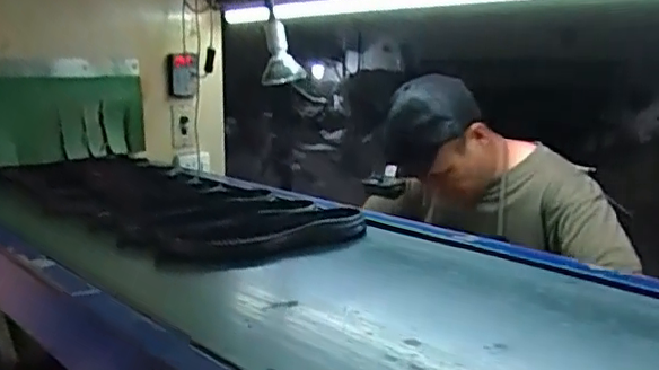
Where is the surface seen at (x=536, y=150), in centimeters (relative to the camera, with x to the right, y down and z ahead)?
(39.8, -6.6, 129.3)

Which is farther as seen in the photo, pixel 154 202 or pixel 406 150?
pixel 406 150

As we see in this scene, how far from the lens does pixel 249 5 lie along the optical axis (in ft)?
4.74

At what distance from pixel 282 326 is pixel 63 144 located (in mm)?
1034

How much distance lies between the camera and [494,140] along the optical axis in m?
1.28

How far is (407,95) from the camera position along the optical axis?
1256mm

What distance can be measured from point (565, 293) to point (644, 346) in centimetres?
12.8

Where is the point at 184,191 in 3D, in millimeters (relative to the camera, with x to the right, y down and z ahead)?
(-253, 11, 1174)

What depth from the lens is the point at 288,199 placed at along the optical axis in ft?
3.43

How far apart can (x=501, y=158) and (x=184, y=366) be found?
0.92 m

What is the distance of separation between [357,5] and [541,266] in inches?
24.17

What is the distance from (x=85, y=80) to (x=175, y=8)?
27.5 centimetres

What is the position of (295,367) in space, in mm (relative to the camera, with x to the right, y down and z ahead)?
(-27, 144, 531)

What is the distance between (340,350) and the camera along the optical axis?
22.04 inches

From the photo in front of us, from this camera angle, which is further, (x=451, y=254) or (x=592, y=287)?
(x=451, y=254)

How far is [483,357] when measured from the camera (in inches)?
21.66

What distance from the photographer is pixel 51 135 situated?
1.46 m

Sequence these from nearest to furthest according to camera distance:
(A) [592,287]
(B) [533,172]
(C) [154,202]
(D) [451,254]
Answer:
(A) [592,287], (D) [451,254], (C) [154,202], (B) [533,172]

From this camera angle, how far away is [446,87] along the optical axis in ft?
4.10

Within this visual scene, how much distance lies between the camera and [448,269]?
789 mm

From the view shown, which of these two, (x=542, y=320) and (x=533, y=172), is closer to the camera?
(x=542, y=320)

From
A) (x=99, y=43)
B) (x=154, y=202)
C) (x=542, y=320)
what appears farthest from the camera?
(x=99, y=43)

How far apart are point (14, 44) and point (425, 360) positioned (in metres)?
1.27
